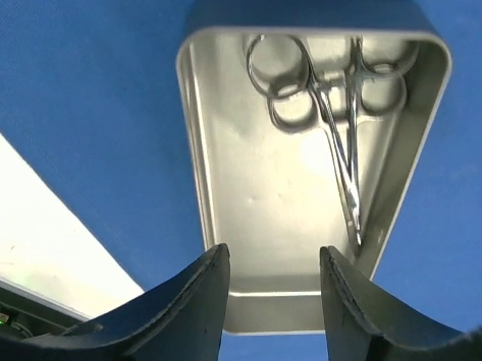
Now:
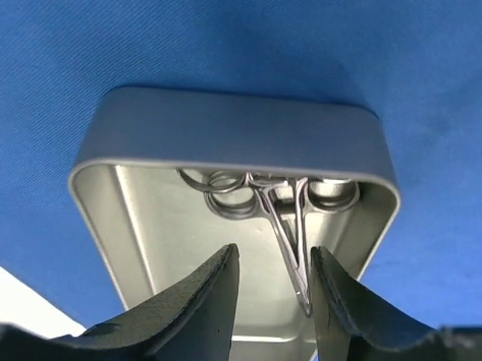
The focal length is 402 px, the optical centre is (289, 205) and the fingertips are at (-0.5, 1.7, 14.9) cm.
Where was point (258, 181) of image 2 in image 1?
[316, 83]
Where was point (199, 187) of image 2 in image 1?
[263, 94]
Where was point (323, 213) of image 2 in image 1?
[373, 121]
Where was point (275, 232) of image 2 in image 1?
[329, 144]
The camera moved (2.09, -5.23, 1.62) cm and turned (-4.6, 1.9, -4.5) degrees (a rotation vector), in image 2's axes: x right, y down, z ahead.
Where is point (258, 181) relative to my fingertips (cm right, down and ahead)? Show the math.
In image 1: (316, 83)
Lens distortion: small
With the camera's turn undone = (316, 83) rotated by (4.6, -1.9, 4.5) degrees = (314, 49)
Shift in y = 49 − 181 = -132 px
Pixels from centre = 49 − 205 = -156 px
Depth = (focal length × move down − pixels from centre × move ahead) ÷ shift = (402 × (-5.23) − (-156) × 1.62) ÷ (-132) = (-2102.46 − (-252.72)) ÷ (-132) = -1849.74 ÷ (-132) = 14.0 cm
Right of the camera = (x − centre x) × depth ÷ focal length = (258 − 289) × 14.0 ÷ 402 = -1.1 cm
Down from the camera = (y − centre y) × depth ÷ focal length = (181 − 205) × 14.0 ÷ 402 = -0.8 cm
From the fingertips = (right, down, depth) − fingertips = (-1.1, -0.8, 14.0) − (-0.5, 1.7, 14.9) = (-0.6, -2.5, -0.9) cm
Between the fingers? no
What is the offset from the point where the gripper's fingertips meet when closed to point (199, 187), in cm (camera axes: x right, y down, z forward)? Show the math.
In image 1: (263, 94)
Lens distortion: small
With the camera's turn undone = (263, 94) rotated by (4.6, -1.9, 4.5) degrees = (259, 56)
Shift in y = 56 − 187 = -131 px
Pixels from centre = 56 − 205 = -149 px
Depth = (focal length × move down − pixels from centre × move ahead) ÷ shift = (402 × (-5.23) − (-149) × 1.62) ÷ (-131) = (-2102.46 − (-241.38)) ÷ (-131) = -1861.08 ÷ (-131) = 14.2 cm
Right of the camera = (x − centre x) × depth ÷ focal length = (199 − 289) × 14.2 ÷ 402 = -3.2 cm
Down from the camera = (y − centre y) × depth ÷ focal length = (187 − 205) × 14.2 ÷ 402 = -0.6 cm
From the fingertips = (right, down, depth) − fingertips = (-3.2, -0.6, 14.2) − (-0.5, 1.7, 14.9) = (-2.7, -2.3, -0.7) cm
Between the fingers? no
